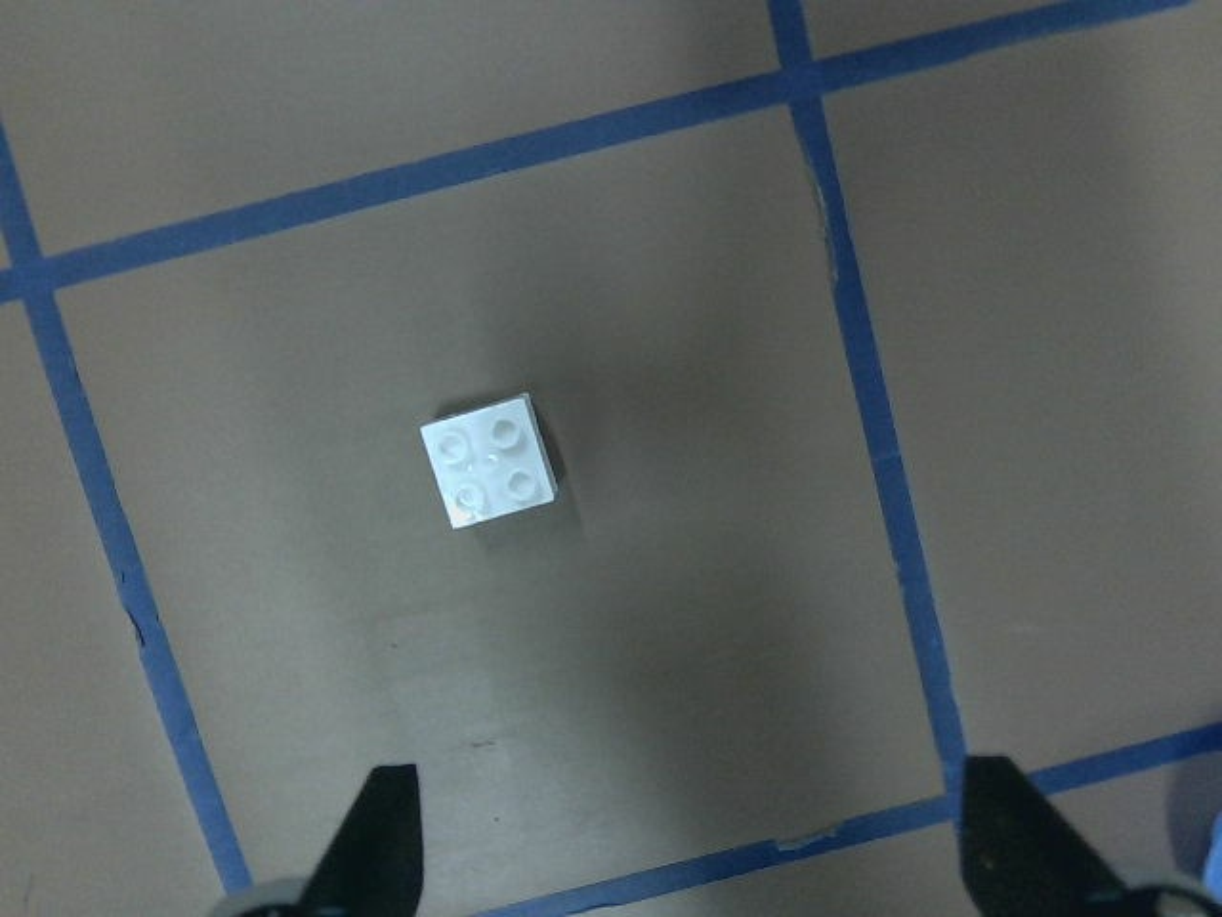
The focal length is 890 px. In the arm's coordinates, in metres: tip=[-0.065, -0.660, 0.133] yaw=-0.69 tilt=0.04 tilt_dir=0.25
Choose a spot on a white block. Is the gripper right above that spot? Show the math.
White block: at (485, 453)
Spot straight below the gripper: (648, 608)
Error right in the image: about -0.048 m
Error up in the image: about 0.053 m
Image right, in the arm's axes = (cos(yaw), sin(yaw)) = (cos(-0.69), sin(-0.69)) = (0.771, -0.637)
Image up, in the arm's axes = (-sin(yaw), cos(yaw)) = (0.637, 0.771)
Move = error right * image right + error up * image up = -0.048 * (0.771, -0.637) + 0.053 * (0.637, 0.771) = (-0.003, 0.071) m
Goal = tip + move = (-0.065, -0.660) + (-0.003, 0.071) = (-0.068, -0.589) m
Distance to move = sqrt((-0.003)^2 + 0.071^2) = 0.071 m
Lined up (within 0.02 m)? 0.071 >= 0.02, so no
